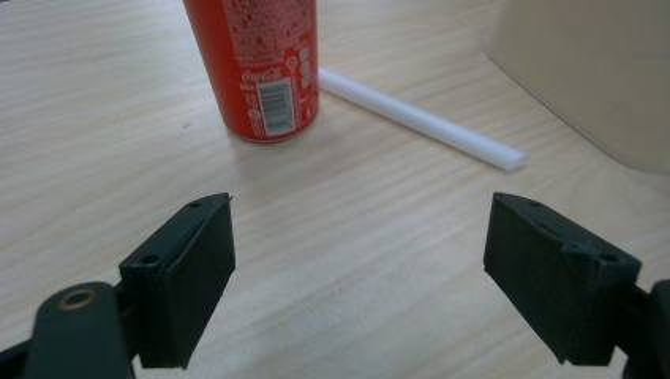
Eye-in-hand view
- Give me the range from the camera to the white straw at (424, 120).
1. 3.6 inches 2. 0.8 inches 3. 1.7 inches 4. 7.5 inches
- 4
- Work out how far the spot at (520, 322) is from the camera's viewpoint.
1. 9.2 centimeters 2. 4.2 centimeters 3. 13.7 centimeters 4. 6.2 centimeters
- 3
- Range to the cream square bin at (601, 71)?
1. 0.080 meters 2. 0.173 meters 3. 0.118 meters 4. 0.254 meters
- 2
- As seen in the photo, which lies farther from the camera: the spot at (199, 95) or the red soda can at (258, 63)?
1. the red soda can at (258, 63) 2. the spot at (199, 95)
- 2
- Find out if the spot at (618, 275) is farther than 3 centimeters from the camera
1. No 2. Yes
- 2
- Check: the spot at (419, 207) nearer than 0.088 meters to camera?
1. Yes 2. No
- 2
